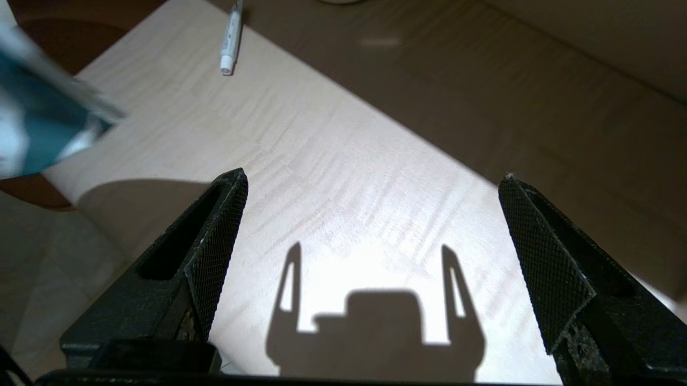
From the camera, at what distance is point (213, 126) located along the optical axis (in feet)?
0.90

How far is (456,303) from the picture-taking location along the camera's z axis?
21.8 centimetres

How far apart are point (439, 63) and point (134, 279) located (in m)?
0.27

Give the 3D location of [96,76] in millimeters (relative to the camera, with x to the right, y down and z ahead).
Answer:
(-219, -101, 302)

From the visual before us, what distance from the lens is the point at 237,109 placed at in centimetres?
27.9

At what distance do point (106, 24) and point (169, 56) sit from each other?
0.08 m

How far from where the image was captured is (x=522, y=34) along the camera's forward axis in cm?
28.8

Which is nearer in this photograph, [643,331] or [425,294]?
[643,331]

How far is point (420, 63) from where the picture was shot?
0.28m

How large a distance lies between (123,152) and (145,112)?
3.8cm

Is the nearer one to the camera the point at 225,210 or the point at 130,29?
the point at 225,210

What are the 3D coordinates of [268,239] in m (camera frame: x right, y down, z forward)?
(-0.054, 0.032, 0.239)

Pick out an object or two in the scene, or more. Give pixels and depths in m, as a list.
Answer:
- tube (231,37): 0.297 m

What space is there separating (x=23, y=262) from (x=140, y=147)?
1.16 meters

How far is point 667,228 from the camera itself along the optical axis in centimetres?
22.8

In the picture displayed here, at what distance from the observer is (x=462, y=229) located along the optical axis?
235 millimetres

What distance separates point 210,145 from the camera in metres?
0.27
